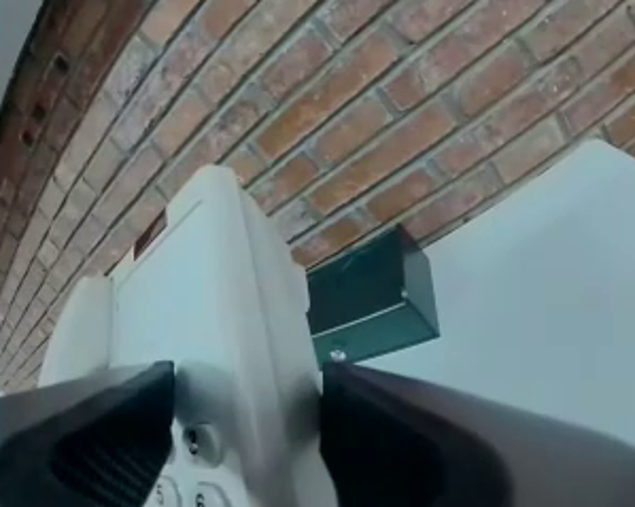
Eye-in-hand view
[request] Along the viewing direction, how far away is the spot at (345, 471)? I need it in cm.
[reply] The spot at (345, 471) sits about 8.9 cm away.
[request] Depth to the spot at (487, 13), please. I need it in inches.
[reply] Maybe 12.7 in.
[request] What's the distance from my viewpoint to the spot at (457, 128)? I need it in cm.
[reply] Approximately 40.8 cm.
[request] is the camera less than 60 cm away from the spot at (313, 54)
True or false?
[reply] True.
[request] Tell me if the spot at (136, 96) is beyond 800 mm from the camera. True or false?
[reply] False.
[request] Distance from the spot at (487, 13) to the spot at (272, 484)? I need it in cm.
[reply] 48.2 cm
